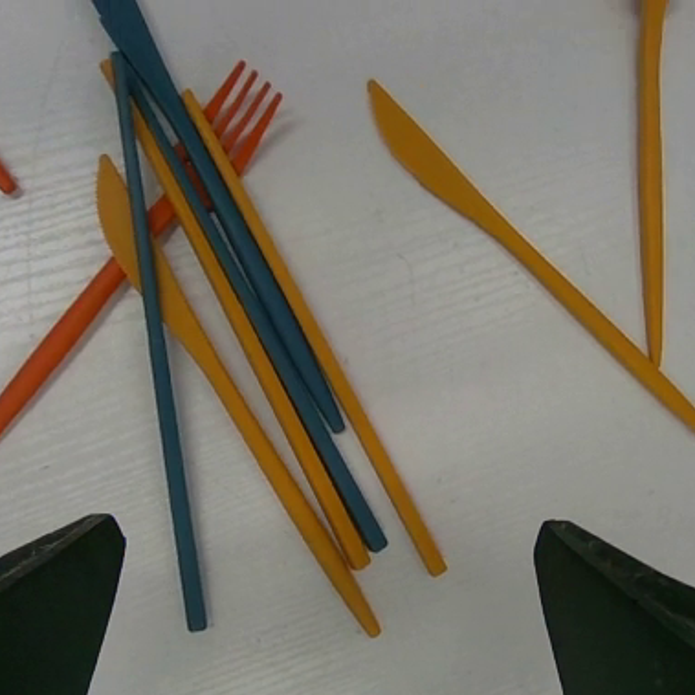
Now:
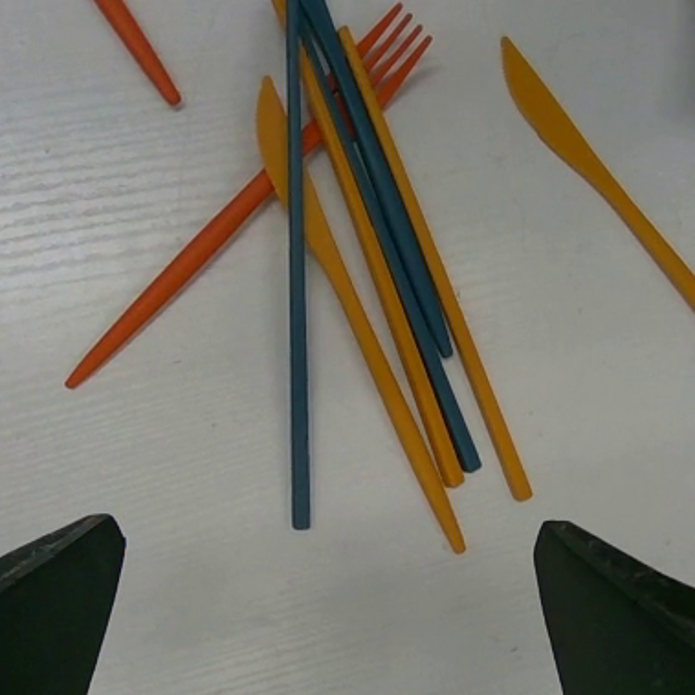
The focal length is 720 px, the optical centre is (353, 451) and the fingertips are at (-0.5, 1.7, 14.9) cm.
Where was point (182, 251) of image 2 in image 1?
[37, 349]
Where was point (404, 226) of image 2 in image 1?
[276, 297]
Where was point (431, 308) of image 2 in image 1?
[316, 382]
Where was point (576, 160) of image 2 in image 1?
[464, 205]
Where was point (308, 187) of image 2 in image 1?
[164, 269]
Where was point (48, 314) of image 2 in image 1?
out of view
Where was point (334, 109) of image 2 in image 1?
[185, 180]
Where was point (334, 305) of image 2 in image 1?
[207, 390]
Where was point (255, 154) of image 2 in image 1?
[103, 240]
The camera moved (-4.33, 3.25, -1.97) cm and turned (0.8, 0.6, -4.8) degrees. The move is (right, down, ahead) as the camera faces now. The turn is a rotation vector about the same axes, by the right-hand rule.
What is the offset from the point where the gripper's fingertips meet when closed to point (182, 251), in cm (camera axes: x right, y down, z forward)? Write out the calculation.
Same point in image 1: (37, 349)
Lens distortion: small
With the camera's turn undone = (37, 349) rotated by (-0.8, -0.6, 4.8) degrees = (38, 332)
Disparity in x = 38 - 182 = -144 px
Pixels from centre = 38 - 353 = -315 px
Depth = (focal length * move right - pixels from centre * move ahead) / disparity = (720 * (-4.33) - (-315) * (-1.97)) / (-144) = (-3117.6 - 620.55) / (-144) = -3738.15 / (-144) = 26.0 cm
Right of the camera = (x - centre x) * depth / focal length = (182 - 353) * 26.0 / 720 = -6.2 cm
Down from the camera = (y - centre y) * depth / focal length = (251 - 451) * 26.0 / 720 = -7.2 cm
Offset = (right, down, depth) - fingertips = (-6.2, -7.2, 26.0) - (-0.5, 1.7, 14.9) = (-5.7, -8.9, 11.1) cm
Would the fingertips close on that exact spot? no
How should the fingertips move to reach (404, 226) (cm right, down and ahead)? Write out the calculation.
Same point in image 1: (276, 297)
Lens distortion: small
With the camera's turn undone = (276, 297) rotated by (-0.8, -0.6, 4.8) degrees = (281, 301)
Disparity in x = 281 - 404 = -123 px
Pixels from centre = 281 - 353 = -72 px
Depth = (focal length * move right - pixels from centre * move ahead) / disparity = (720 * (-4.33) - (-72) * (-1.97)) / (-123) = (-3117.6 - 141.84) / (-123) = -3259.44 / (-123) = 26.5 cm
Right of the camera = (x - centre x) * depth / focal length = (404 - 353) * 26.5 / 720 = 1.9 cm
Down from the camera = (y - centre y) * depth / focal length = (226 - 451) * 26.5 / 720 = -8.3 cm
Offset = (right, down, depth) - fingertips = (1.9, -8.3, 26.5) - (-0.5, 1.7, 14.9) = (2.4, -10.0, 11.6) cm
Would the fingertips close on that exact spot? no
